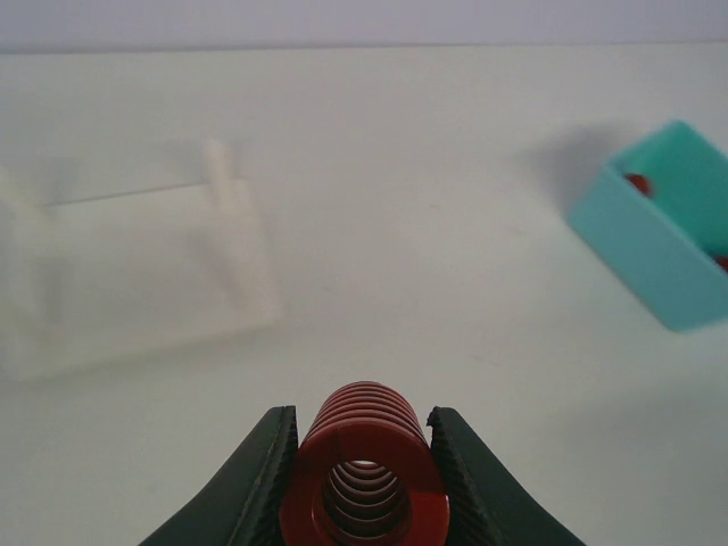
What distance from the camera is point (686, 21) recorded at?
0.520 m

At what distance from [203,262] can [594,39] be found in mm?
509

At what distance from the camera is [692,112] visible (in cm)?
48.6

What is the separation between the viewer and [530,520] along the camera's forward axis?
58 mm

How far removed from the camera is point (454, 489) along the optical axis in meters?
0.070

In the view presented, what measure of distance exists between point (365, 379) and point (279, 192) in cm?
16.2

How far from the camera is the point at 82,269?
0.950 feet

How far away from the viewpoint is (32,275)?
0.284 metres

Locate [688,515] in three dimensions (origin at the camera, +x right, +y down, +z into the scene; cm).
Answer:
(21.4, 15.6, 28.9)

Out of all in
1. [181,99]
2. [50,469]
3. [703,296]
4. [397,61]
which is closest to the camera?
[50,469]

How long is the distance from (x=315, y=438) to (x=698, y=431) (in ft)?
1.173

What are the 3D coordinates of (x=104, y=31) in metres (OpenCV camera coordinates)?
(-0.226, -0.216, 0.387)

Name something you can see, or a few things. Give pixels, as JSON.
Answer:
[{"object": "large red spring", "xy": [364, 472]}]

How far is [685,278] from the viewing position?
1.056ft

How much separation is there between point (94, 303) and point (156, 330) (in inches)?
1.71

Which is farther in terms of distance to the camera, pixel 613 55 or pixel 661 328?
pixel 613 55

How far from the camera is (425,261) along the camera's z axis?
347 mm

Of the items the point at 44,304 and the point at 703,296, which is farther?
the point at 703,296
